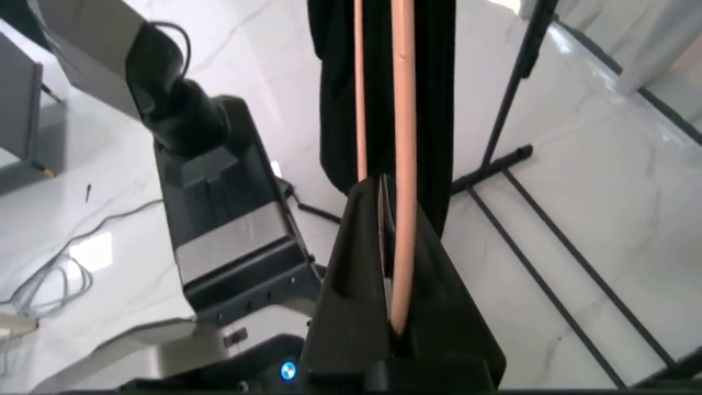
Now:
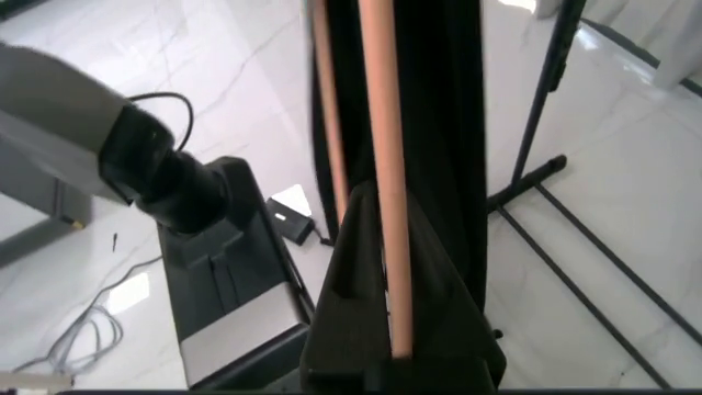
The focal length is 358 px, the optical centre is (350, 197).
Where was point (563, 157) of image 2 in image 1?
[530, 147]
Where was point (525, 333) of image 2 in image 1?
[480, 300]
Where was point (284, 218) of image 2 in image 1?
hidden
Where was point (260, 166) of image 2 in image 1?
hidden
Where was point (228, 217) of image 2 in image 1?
[226, 145]
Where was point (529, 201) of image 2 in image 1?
[495, 184]
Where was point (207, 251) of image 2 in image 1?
[204, 174]
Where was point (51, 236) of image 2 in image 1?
[20, 181]
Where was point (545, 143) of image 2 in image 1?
[515, 133]
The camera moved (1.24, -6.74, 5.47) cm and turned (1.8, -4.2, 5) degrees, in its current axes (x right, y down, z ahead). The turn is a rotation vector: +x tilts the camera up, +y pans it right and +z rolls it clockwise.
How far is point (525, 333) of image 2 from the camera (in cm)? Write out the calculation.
In image 1: (480, 300)
Lens distortion: small
Corrected for the turn = (480, 300) rotated by (-1.8, 4.2, -5) degrees = (521, 302)
Shift in y = 302 - 333 = -31 px
Pixels from centre = 302 - 197 = 105 px
Depth = (focal length · move down - pixels from centre · move ahead) / shift = (358 · (-6.74) - 105 · 5.47) / (-31) = (-2412.92 - 574.35) / (-31) = -2987.27 / (-31) = 96.4 cm
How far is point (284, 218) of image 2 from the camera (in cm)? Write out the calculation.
In image 1: hidden, so can't triangulate
Depth by eye ≈ 126.0 cm
